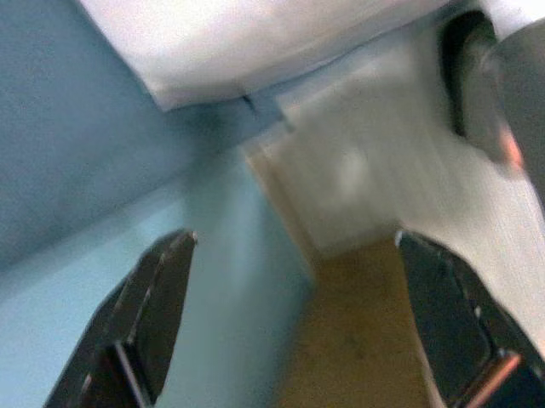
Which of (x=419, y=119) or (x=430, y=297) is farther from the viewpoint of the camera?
(x=419, y=119)

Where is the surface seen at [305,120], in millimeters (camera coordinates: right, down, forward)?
(59, -165, 682)

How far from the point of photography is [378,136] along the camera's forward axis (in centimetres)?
65.4

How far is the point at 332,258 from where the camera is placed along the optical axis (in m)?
0.810

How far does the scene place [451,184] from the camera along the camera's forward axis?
666 mm

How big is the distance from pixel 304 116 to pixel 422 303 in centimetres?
61.9

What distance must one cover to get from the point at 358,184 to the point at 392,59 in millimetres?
241

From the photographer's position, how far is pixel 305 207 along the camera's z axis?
784 mm

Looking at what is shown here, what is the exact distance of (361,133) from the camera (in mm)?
657

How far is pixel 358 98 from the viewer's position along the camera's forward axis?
2.073 ft

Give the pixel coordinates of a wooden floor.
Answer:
(358,331)

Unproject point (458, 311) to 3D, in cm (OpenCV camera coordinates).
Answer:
(4.1, 2.4, 7.7)

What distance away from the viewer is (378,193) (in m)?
0.692

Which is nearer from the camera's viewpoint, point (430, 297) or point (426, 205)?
point (430, 297)

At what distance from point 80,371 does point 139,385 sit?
0.014m

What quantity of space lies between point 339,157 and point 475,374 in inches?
25.29

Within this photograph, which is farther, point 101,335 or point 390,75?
point 390,75

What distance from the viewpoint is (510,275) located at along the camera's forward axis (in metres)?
0.671
